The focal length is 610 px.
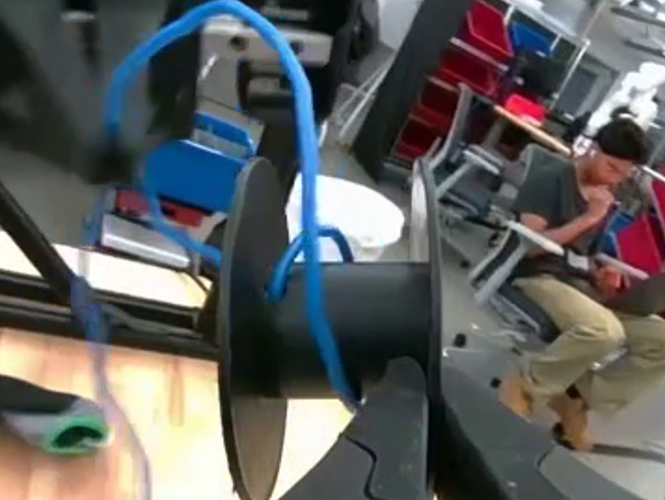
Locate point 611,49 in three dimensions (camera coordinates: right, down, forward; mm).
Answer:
(2399, -1715, 5085)

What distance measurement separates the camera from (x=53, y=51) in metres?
0.164

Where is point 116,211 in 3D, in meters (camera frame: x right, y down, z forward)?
(-0.762, -0.133, 2.200)

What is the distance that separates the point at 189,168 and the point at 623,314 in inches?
64.82

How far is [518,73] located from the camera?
463.0 cm

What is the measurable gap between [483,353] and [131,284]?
217.3cm

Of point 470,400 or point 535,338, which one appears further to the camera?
point 535,338

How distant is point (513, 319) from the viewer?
7.673ft

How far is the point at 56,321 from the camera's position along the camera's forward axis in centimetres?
62.4

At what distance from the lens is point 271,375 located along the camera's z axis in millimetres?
122

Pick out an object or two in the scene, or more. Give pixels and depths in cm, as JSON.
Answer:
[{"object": "small black spool", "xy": [384, 319], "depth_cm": 11.7}]

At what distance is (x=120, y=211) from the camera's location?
2198 mm

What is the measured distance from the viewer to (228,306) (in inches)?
4.18

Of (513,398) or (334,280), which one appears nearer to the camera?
(334,280)

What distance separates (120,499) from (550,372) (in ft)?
6.314

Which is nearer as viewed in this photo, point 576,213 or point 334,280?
point 334,280

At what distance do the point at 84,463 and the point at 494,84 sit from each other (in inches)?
180.25

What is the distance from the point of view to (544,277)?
7.411ft
